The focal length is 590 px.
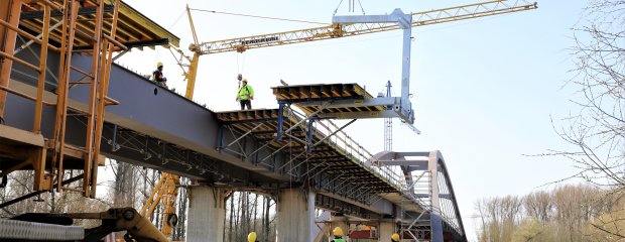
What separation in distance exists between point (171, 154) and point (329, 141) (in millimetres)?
5968

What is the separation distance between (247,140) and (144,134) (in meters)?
5.34

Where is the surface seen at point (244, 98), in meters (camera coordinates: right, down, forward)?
(-2.50, -0.83, 21.55)

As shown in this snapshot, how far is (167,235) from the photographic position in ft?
101

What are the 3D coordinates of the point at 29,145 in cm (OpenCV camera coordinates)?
(-241, 21, 501)

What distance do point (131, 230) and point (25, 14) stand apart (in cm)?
338

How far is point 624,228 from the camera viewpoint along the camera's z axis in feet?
22.5

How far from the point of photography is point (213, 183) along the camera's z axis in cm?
2703

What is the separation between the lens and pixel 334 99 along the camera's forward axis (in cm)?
1798

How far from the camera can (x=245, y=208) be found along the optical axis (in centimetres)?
7369

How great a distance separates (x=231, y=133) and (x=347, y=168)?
10059mm

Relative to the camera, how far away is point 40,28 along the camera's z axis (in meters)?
9.92

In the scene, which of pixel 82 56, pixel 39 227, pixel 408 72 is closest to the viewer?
pixel 39 227

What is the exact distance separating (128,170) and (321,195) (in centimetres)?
2849

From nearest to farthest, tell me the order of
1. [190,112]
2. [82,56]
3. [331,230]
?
[82,56] → [190,112] → [331,230]

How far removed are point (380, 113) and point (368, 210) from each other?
88.7 ft

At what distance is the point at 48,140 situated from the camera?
526 cm

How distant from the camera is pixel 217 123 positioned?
1923 centimetres

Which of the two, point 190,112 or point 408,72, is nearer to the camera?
point 190,112

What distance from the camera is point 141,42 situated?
12141 mm

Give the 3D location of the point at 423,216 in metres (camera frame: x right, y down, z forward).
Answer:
(10.16, 8.69, 53.53)

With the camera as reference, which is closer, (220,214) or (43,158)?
(43,158)

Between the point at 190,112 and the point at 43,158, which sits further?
the point at 190,112
